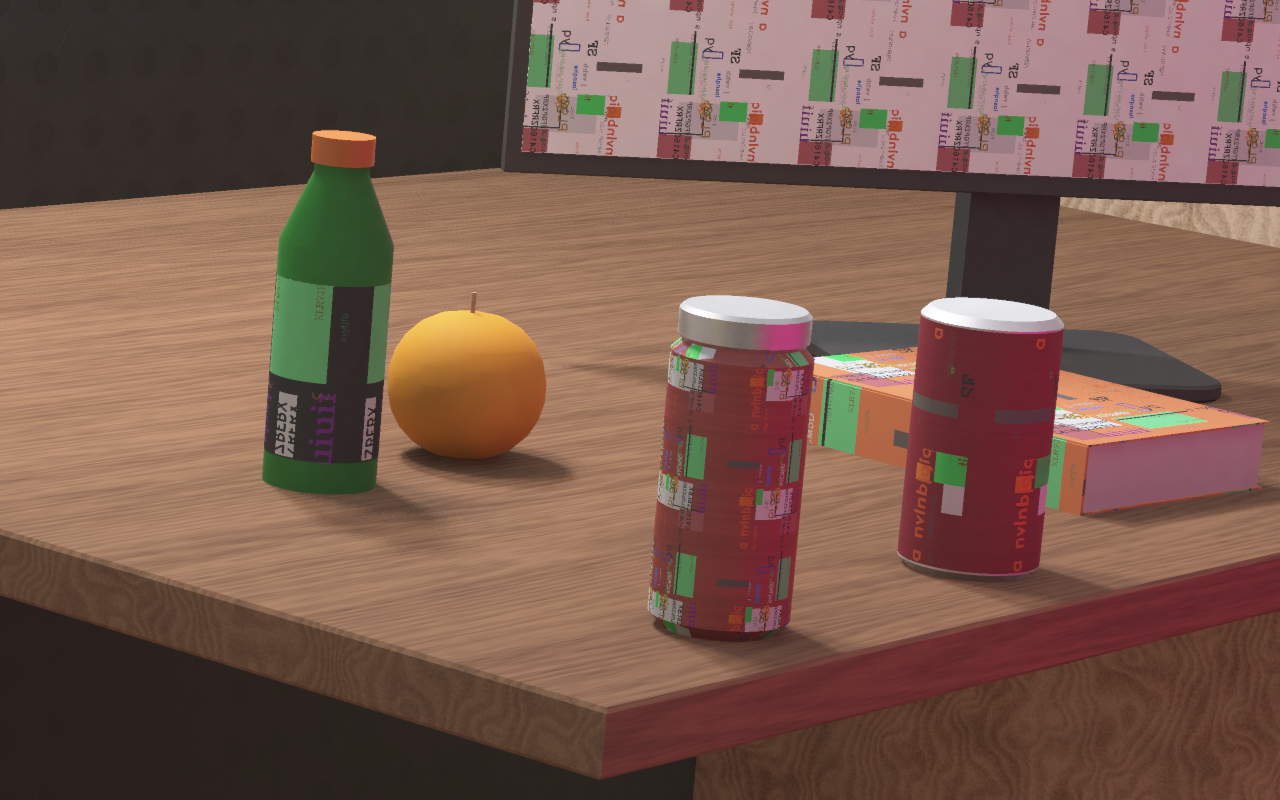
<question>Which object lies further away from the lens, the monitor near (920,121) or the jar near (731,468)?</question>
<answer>The monitor.</answer>
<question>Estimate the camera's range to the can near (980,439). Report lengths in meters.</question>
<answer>2.06 m.</answer>
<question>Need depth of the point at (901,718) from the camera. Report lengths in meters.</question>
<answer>3.45 m.</answer>
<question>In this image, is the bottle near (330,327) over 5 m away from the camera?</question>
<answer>No.</answer>
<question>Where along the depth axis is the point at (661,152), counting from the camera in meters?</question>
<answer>2.54 m.</answer>
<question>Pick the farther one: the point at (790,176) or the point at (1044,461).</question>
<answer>The point at (790,176).</answer>
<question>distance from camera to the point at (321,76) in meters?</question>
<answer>3.09 m.</answer>
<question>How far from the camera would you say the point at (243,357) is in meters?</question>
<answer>2.46 m.</answer>
